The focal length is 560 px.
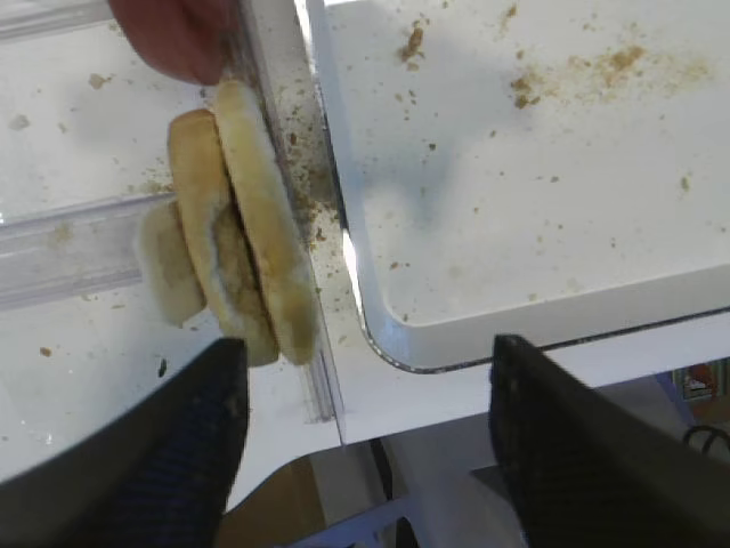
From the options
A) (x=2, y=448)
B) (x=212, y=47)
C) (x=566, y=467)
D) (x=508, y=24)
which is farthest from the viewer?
(x=2, y=448)

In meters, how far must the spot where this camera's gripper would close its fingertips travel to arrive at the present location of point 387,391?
0.15

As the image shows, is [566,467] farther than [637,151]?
No

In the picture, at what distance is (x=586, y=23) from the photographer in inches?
8.97

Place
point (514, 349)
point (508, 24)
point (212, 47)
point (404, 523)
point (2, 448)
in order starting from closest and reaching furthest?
point (514, 349) < point (212, 47) < point (508, 24) < point (2, 448) < point (404, 523)

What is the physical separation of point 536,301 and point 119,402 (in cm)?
19.3

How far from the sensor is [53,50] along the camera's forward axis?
213 millimetres

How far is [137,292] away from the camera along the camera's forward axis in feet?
0.78

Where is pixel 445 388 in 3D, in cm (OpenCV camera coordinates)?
(3.7, 6.7, 26.5)

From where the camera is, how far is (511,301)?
255mm

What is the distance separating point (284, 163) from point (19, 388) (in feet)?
0.49

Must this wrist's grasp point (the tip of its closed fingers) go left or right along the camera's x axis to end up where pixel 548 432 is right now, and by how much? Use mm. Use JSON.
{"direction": "right", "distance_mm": 28}

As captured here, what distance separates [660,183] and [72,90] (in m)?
0.25

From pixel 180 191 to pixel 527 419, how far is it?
0.342 feet

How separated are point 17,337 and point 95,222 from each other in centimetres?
6.1

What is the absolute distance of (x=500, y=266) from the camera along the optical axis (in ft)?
0.82

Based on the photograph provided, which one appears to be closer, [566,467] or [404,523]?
[566,467]

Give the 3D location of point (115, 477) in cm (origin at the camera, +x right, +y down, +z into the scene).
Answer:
(-3.0, 2.7, 6.7)

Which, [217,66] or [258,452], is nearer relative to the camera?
[217,66]

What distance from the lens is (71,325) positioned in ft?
0.78

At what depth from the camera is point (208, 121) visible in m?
0.16

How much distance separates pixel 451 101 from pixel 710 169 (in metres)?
0.12

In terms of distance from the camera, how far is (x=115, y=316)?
0.787 feet

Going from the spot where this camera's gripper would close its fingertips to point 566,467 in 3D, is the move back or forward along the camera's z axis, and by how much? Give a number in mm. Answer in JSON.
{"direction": "back", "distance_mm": 39}

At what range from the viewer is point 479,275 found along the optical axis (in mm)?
250

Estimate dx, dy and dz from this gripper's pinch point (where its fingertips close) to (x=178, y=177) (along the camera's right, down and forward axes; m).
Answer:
(-0.052, -0.047, 0.031)

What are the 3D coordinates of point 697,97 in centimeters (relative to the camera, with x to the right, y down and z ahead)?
(14.1, -6.4, 24.0)
